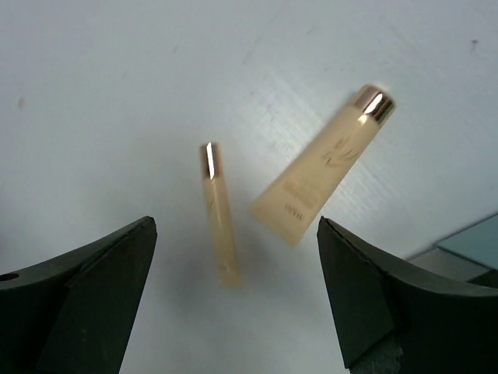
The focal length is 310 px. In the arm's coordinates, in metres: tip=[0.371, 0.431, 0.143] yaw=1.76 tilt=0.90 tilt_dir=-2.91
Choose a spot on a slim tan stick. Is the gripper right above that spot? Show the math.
Slim tan stick: at (219, 214)
Where the gripper would land: (249, 211)
Gap right in the image ≈ -0.025 m
Gap up in the image ≈ -0.002 m
Image right, in the arm's axes = (cos(yaw), sin(yaw)) = (cos(1.76), sin(1.76)) = (-0.188, 0.982)
Image up, in the arm's axes = (-sin(yaw), cos(yaw)) = (-0.982, -0.188)
Move = gap right * image right + gap up * image up = -0.025 * (-0.188, 0.982) + (-0.002) * (-0.982, -0.188) = (0.007, -0.024) m
New position = tip + move = (0.371, 0.431) + (0.007, -0.024) = (0.378, 0.407) m
Distance to move = sqrt(0.007^2 + (-0.024)^2) = 0.025 m
Lined up (within 0.02 m)? 0.025 >= 0.02, so no
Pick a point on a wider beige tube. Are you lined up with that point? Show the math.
Wider beige tube: at (323, 167)
Where the gripper would land: (249, 211)
Gap right in the image ≈ 0.061 m
Gap up in the image ≈ 0.037 m
Image right, in the arm's axes = (cos(yaw), sin(yaw)) = (cos(1.76), sin(1.76)) = (-0.188, 0.982)
Image up, in the arm's axes = (-sin(yaw), cos(yaw)) = (-0.982, -0.188)
Move = gap right * image right + gap up * image up = 0.061 * (-0.188, 0.982) + 0.037 * (-0.982, -0.188) = (-0.048, 0.053) m
New position = tip + move = (0.371, 0.431) + (-0.048, 0.053) = (0.323, 0.484) m
Distance to move = sqrt((-0.048)^2 + 0.053^2) = 0.072 m
Lined up (within 0.02 m)? 0.072 >= 0.02, so no
